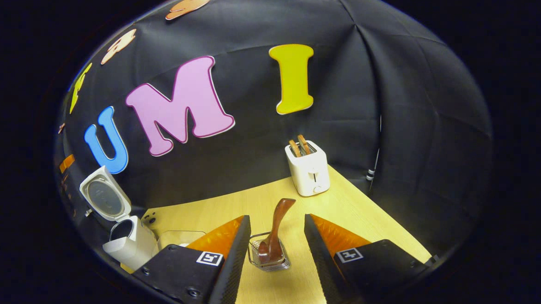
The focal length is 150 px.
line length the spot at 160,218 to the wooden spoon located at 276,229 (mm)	684
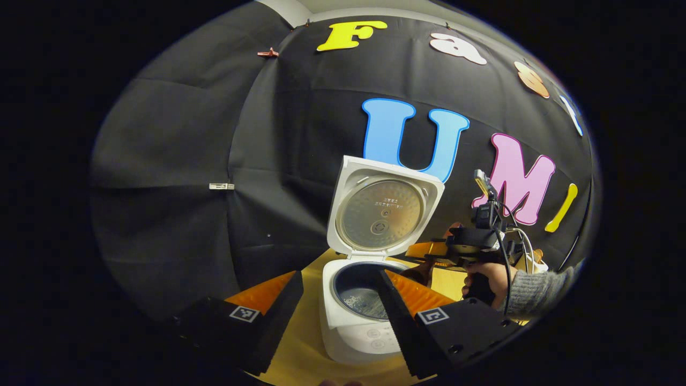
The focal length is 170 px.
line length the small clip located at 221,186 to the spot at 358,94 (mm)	603
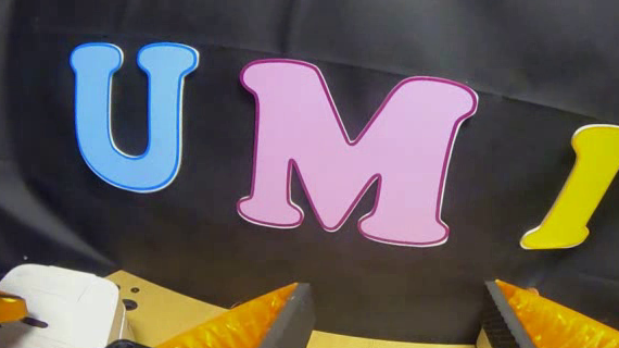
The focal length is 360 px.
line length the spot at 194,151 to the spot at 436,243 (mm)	442
